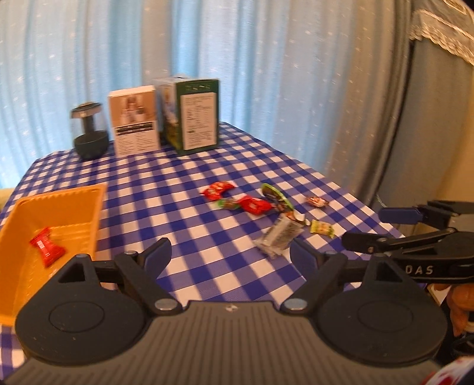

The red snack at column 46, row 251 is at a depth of 251 millimetres.
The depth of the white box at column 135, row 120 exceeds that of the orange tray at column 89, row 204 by 212 millimetres.
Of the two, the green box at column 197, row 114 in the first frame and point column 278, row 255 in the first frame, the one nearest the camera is point column 278, row 255 in the first frame.
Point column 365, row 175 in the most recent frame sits 1176 millimetres from the camera.
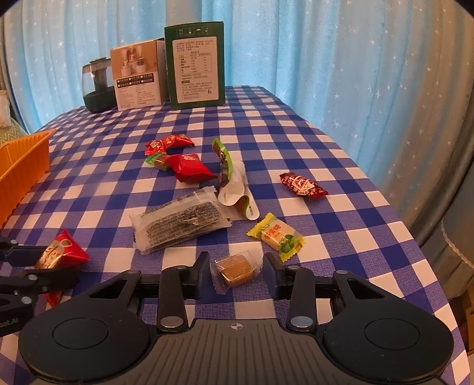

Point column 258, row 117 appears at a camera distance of 402 millimetres.
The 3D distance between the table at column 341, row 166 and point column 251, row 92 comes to 424 millimetres.
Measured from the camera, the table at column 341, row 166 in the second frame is 283 millimetres away.
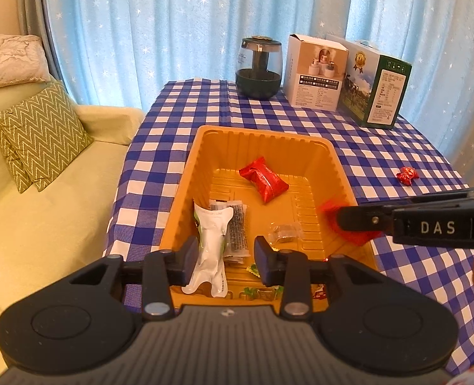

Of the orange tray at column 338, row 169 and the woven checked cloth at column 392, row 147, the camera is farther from the woven checked cloth.
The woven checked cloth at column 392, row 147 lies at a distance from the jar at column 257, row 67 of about 400 millimetres.
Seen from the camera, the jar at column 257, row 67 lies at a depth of 558 millimetres.
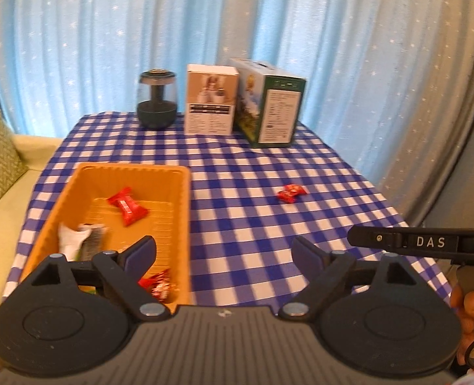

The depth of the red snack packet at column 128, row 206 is 379 millimetres.
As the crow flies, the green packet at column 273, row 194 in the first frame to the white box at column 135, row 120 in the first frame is 424 millimetres.
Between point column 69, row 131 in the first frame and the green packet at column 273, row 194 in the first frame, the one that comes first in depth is the green packet at column 273, row 194 in the first frame.
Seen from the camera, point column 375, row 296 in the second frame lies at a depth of 67 millimetres.
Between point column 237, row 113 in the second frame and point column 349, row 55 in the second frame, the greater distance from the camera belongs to point column 349, row 55 in the second frame.
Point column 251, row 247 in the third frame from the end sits 184 millimetres from the camera.
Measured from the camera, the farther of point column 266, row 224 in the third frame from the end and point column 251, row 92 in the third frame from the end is point column 251, row 92 in the third frame from the end.
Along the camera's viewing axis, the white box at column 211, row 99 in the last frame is 612 millimetres out.
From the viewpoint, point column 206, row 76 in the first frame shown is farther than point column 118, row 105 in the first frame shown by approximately 259 millimetres.
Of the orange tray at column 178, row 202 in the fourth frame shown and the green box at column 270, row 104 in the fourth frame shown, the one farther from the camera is the green box.
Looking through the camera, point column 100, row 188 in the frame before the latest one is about 780 millimetres away.
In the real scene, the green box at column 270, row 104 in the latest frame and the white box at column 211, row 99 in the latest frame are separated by 158 millimetres, point to point.
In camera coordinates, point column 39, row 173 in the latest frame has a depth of 891 millimetres.
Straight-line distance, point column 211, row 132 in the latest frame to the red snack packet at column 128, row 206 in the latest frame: 368 millimetres.
